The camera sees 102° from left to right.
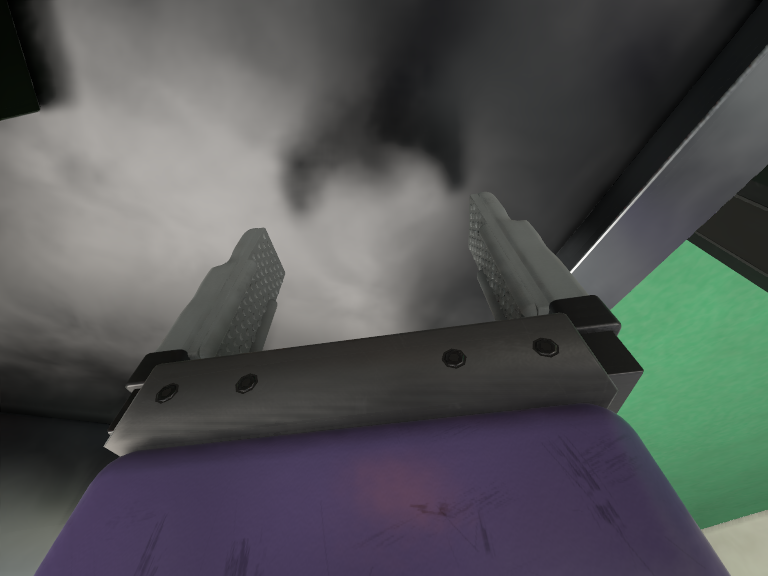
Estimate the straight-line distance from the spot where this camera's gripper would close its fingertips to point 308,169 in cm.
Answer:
5.1

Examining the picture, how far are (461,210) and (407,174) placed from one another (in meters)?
0.04

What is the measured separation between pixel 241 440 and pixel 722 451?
12.680 feet

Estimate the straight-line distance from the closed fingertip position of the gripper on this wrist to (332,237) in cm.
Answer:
4.5

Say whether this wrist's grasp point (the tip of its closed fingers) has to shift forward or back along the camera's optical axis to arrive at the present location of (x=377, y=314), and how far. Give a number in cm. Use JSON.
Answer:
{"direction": "forward", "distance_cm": 8.0}

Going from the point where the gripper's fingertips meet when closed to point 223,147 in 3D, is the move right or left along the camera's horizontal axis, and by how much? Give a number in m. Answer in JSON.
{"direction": "left", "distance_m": 0.073}

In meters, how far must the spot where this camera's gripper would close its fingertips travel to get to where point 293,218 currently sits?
0.06

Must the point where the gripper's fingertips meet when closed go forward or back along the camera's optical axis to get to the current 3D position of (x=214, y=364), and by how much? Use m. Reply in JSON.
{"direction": "back", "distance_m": 0.081}

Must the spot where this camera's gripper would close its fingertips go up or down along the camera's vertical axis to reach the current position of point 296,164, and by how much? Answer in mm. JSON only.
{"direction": "up", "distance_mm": 39}

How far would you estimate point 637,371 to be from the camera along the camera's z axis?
0.07 meters

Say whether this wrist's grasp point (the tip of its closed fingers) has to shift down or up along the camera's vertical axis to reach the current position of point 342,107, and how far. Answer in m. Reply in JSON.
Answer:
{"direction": "up", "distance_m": 0.059}

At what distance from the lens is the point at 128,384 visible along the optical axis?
8.1cm

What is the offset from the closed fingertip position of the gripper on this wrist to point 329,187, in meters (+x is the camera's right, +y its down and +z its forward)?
(-0.023, -0.030, 0.018)

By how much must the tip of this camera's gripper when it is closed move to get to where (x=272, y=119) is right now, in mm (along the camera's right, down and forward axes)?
(-46, -55, -4)

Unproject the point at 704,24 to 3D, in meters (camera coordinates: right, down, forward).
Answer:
(0.135, -0.111, 0.130)

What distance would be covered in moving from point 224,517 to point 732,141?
0.754 ft

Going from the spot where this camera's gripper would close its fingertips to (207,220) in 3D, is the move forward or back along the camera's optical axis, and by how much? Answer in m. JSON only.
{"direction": "forward", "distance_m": 0.027}

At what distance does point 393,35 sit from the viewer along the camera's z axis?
12.9 centimetres

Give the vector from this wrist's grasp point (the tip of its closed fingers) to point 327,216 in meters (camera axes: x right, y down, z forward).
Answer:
(-0.026, -0.016, 0.028)

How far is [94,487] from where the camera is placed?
0.05 metres
